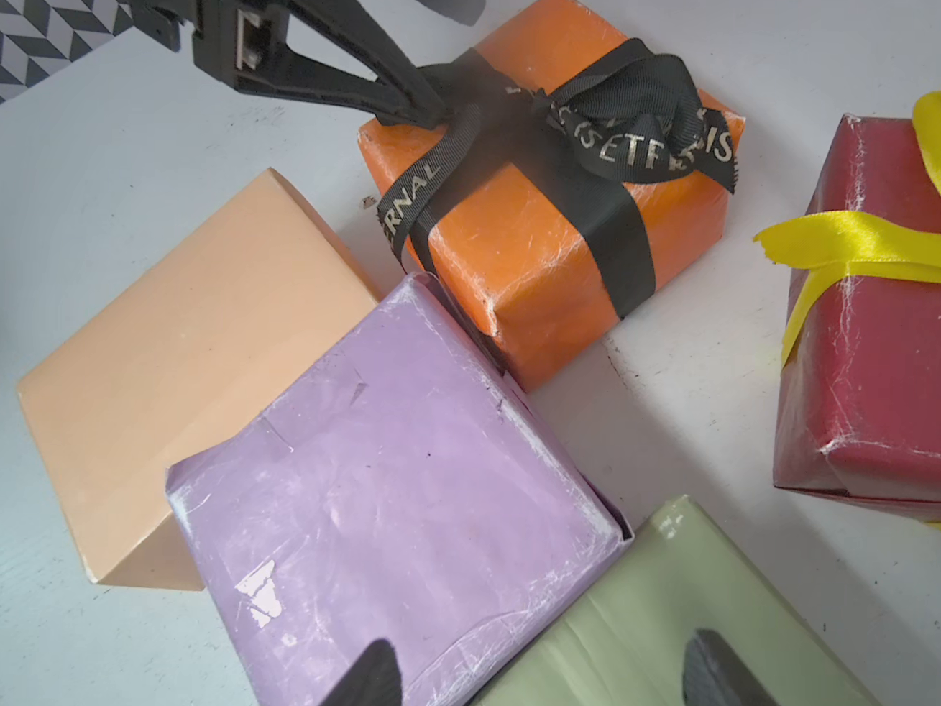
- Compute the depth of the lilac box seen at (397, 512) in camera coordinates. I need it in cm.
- That's 18.2cm.
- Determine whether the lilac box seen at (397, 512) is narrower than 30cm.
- Yes
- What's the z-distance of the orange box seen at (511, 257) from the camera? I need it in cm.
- Maybe 20.9cm.
